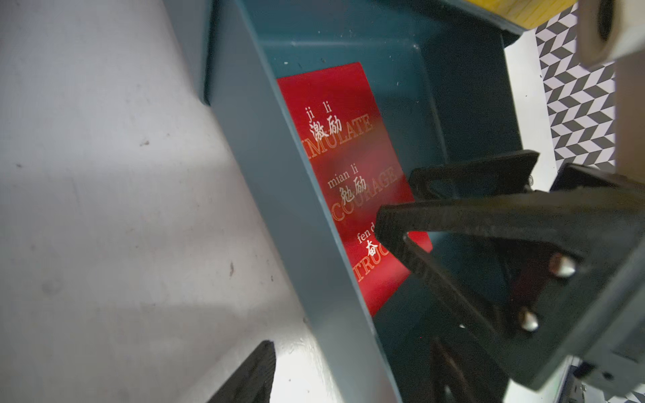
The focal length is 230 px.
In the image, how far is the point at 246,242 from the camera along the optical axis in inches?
4.43

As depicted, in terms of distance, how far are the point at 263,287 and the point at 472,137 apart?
20.1 cm

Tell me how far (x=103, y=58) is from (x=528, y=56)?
61.8 cm

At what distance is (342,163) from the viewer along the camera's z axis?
0.14 meters

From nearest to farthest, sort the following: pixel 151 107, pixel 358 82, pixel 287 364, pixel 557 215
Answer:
pixel 557 215
pixel 151 107
pixel 287 364
pixel 358 82

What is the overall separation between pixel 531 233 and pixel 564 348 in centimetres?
3.7

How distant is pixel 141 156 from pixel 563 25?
0.79 metres

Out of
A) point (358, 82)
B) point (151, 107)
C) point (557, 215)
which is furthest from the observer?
point (358, 82)

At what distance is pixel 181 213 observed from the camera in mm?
97

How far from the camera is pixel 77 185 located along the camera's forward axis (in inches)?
3.15

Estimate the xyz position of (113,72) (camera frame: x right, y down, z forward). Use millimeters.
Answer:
(-86, -50, 87)

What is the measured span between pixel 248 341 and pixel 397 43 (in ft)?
0.74

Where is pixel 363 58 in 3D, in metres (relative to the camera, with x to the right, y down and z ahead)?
(0.021, -0.105, 0.166)

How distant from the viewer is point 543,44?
52.0cm

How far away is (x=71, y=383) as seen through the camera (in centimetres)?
7.6

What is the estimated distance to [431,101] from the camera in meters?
0.21

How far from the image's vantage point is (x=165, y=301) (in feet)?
0.30

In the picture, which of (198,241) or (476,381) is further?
(198,241)

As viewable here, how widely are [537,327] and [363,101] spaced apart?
143mm

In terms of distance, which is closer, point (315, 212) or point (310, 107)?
point (315, 212)

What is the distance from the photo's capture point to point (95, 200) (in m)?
0.08

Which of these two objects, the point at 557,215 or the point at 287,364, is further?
the point at 287,364

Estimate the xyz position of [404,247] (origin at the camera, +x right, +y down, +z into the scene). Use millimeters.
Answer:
(32, 15, 105)
